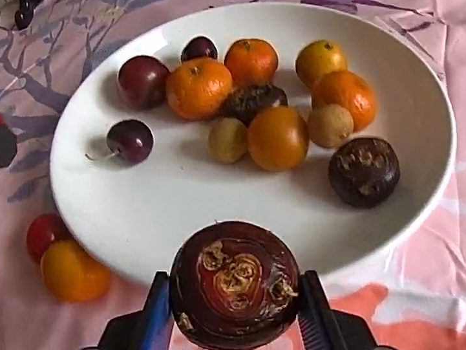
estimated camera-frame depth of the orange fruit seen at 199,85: 9.9 inches
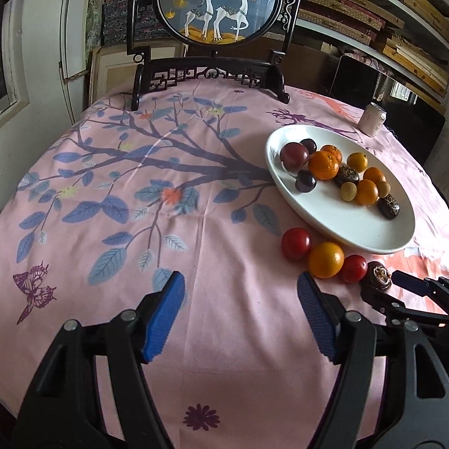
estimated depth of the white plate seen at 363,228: 9.7 inches
